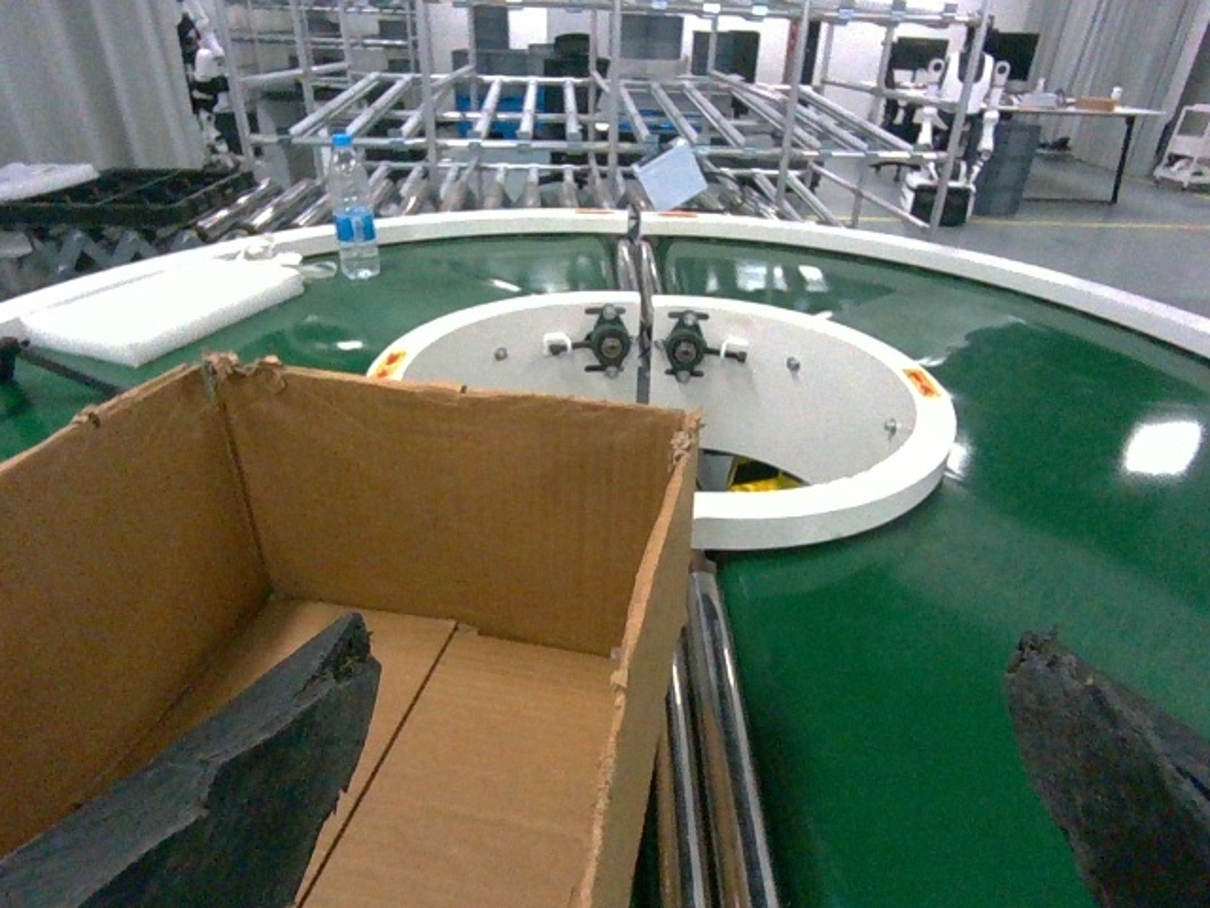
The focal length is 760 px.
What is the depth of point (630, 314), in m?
1.072
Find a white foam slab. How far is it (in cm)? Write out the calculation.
Position in the image: (133, 322)
Endpoints: (54, 349), (295, 272)
Size in pixels = √((295 - 54)² + (349 - 272)²) = 253 px
Actual size ≈ 32.5 cm
Depth = focal length × actual size / size in pixels = 760 × 32.5 / 253 = 97.6 cm
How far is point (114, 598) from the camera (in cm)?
41.1
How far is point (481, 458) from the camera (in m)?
0.452
